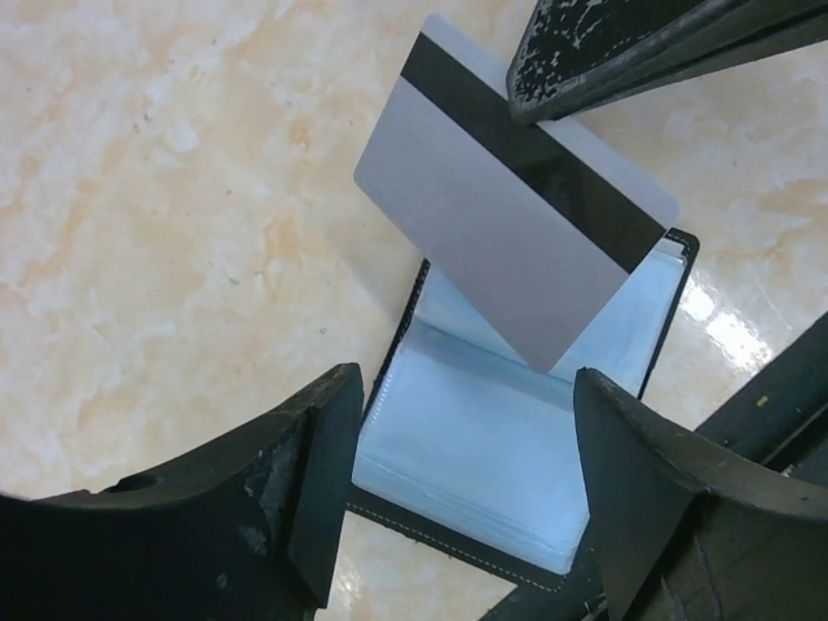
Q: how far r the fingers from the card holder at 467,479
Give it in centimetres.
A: 8.9 cm.
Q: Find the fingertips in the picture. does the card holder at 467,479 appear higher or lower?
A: Lower.
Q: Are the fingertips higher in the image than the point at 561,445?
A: Yes.
